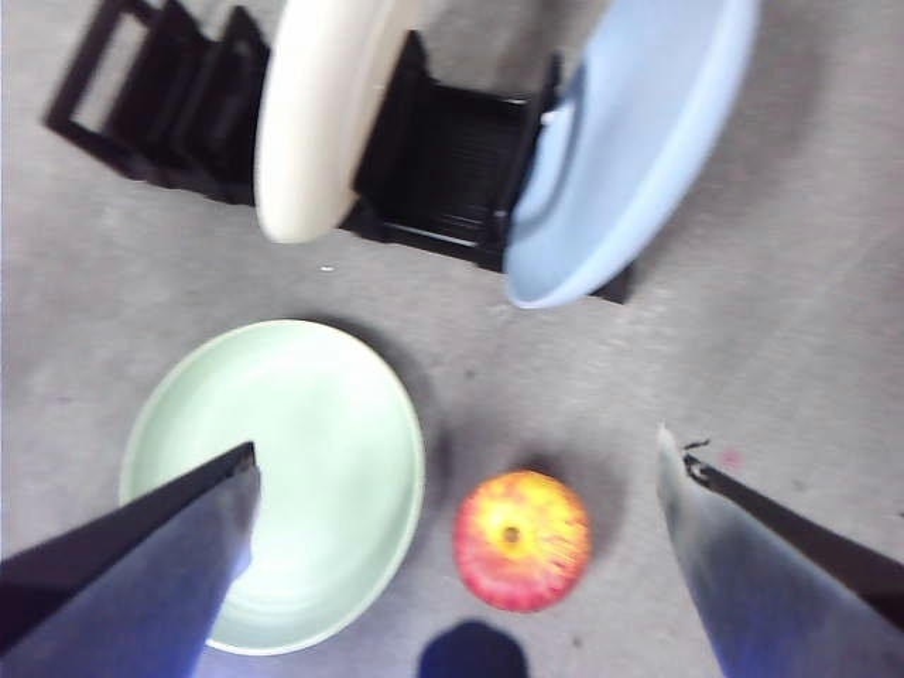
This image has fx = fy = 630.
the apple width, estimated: 6.8 cm
